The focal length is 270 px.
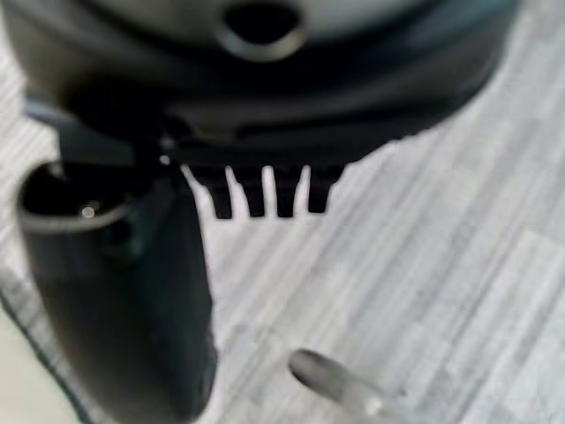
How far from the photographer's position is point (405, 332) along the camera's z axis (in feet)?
1.73

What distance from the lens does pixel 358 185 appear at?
0.64 meters

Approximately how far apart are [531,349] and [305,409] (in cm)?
43.7

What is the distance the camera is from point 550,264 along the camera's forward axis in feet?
1.68

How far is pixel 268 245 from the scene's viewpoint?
2.130 feet

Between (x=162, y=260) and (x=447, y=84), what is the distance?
0.270ft

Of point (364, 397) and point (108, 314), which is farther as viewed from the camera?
point (364, 397)

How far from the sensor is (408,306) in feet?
1.77

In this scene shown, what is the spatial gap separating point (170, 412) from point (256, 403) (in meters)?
0.55

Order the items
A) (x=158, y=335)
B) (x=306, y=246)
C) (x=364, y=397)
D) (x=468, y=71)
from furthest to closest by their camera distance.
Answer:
(x=306, y=246) > (x=364, y=397) > (x=158, y=335) > (x=468, y=71)

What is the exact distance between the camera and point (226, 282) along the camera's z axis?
648mm

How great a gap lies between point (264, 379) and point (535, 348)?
0.52 meters

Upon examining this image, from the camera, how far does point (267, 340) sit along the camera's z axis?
0.58 m

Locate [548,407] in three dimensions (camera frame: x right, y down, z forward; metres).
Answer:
(0.467, 0.327, 0.451)

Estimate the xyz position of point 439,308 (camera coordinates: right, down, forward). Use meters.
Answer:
(0.312, 0.174, 0.530)

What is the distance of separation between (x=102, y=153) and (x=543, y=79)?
90.1 centimetres

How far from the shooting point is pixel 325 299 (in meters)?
0.58

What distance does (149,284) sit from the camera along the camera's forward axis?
71mm

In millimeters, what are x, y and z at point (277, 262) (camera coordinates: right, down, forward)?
(-10, 99, 631)

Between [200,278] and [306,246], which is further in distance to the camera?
[306,246]

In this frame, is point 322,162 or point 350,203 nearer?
point 322,162

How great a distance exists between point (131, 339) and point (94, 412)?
74.3 cm

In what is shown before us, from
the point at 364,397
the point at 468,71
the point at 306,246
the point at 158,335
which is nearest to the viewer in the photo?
the point at 468,71
